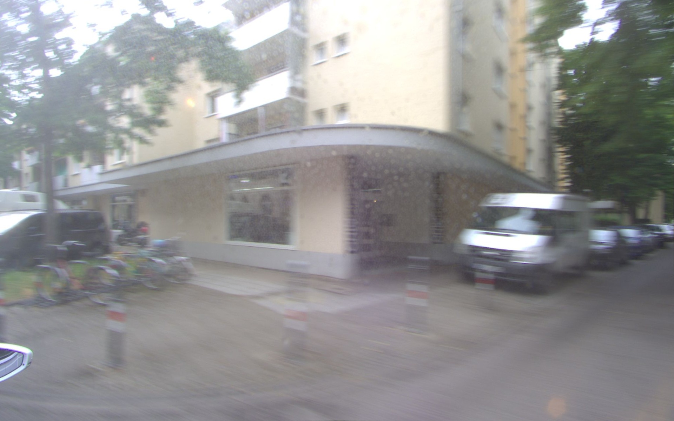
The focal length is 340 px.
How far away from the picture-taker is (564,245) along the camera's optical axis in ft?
27.7

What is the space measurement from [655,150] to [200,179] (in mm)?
31660

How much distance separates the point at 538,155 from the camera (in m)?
24.9

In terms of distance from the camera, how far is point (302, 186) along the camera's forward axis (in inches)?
371

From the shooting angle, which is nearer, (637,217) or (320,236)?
(320,236)

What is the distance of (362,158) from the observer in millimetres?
8769

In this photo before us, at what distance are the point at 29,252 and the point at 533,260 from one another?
13.1m

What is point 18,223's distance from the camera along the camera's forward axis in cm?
960

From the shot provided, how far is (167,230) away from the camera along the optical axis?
14344 mm

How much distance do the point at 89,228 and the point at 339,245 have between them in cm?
886

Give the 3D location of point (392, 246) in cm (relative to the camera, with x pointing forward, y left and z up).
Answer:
(1265, -204, -105)

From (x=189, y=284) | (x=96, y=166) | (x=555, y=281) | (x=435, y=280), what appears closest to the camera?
(x=189, y=284)

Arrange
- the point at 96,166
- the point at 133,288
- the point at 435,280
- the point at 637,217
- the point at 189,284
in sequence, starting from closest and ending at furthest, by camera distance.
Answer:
the point at 133,288, the point at 189,284, the point at 435,280, the point at 96,166, the point at 637,217

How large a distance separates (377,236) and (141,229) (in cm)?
1154

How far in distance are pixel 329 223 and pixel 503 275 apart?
4.24 meters

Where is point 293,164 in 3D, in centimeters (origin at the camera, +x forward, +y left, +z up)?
(964, 123, 141)

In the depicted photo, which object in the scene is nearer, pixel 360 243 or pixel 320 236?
pixel 320 236

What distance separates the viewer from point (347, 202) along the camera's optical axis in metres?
8.50

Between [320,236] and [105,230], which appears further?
[105,230]

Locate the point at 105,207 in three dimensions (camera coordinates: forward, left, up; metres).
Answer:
(22.64, 15.27, 0.60)

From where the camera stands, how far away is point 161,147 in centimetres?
2013

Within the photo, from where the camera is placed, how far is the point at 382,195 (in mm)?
12900

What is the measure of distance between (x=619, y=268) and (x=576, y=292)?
674 cm
